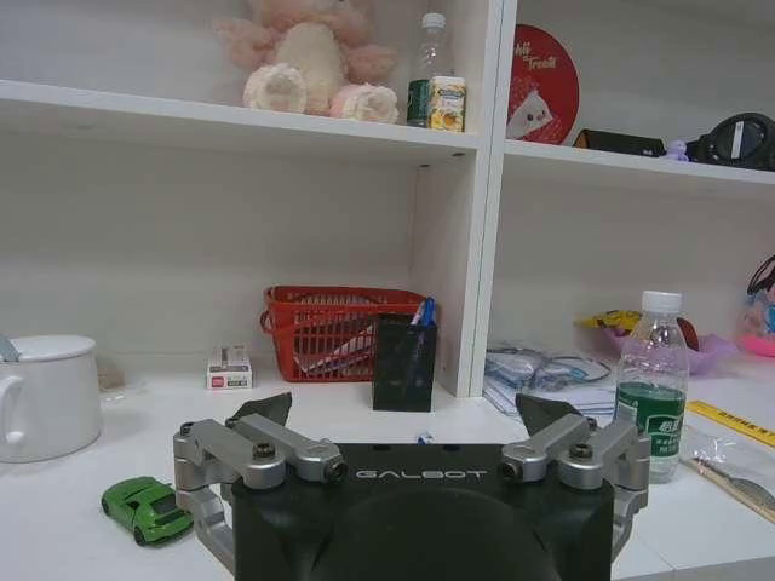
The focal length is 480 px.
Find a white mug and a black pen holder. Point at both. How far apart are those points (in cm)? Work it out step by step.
White mug: pixel (50, 390), depth ≈ 41.1 cm
Black pen holder: pixel (405, 357), depth ≈ 57.0 cm
Gap across the image ≈ 31.7 cm
Depth gap = 57.0 - 41.1 = 15.9 cm
Total distance = √(gap across the image² + depth gap²) = √(31.7² + 15.9²) = 35.5 cm
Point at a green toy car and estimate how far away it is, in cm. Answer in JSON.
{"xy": [141, 502], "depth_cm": 32.6}
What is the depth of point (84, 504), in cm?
35.7
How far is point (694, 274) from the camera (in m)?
1.003
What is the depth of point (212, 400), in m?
0.583
